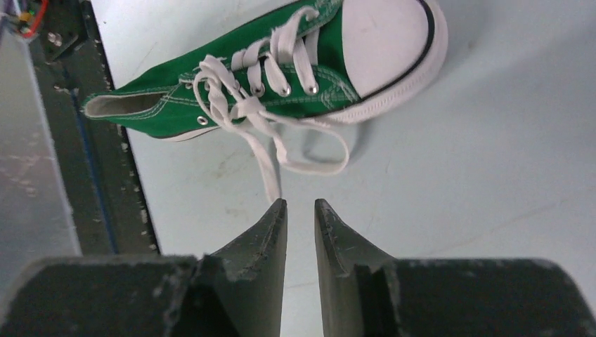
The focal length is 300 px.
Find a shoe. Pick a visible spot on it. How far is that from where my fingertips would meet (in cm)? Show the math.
Where the fingertips would meet: at (299, 205), depth ≈ 14.9 cm
Shoe: at (327, 61), depth ≈ 18.7 cm
Ahead = object depth − fingertip depth = 18.7 − 14.9 = 3.8 cm
Right of the fingertips ≈ 1.8 cm
Down from the fingertips ≈ -8.4 cm
Distance = √(ahead² + right² + down²) = √(3.8² + 1.8² + (-8.4)²) = 9.4 cm
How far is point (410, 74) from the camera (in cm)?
17.6
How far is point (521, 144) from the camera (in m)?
0.18
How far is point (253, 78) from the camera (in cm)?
19.2
